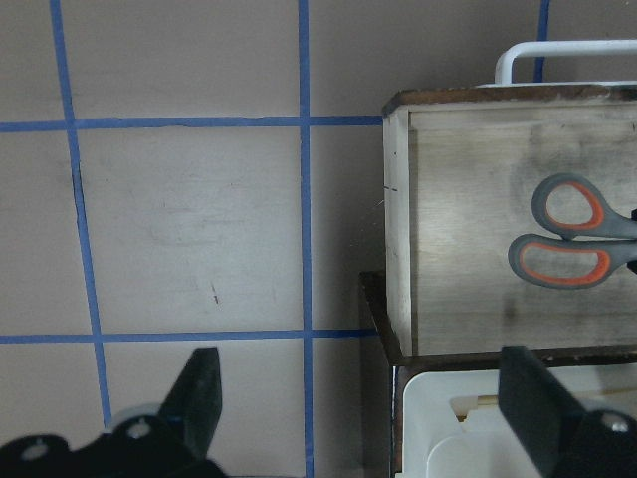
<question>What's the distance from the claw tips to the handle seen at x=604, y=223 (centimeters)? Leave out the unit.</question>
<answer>30.7</answer>
